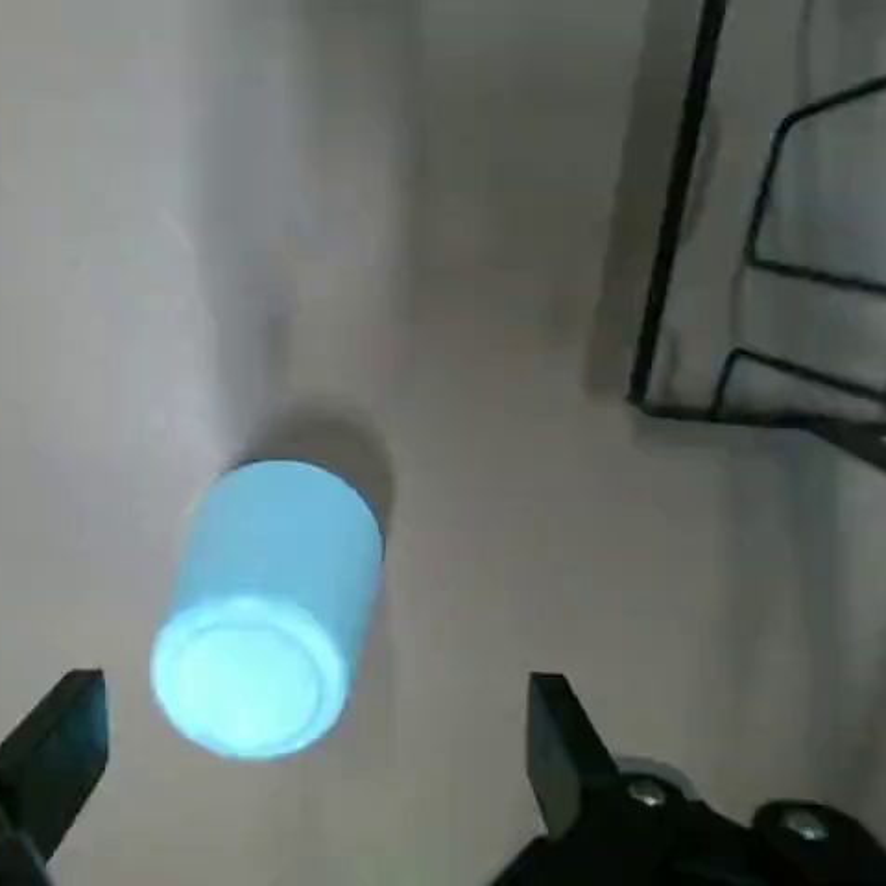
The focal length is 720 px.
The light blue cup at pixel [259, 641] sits 3.4 centimetres from the gripper's fingertips.
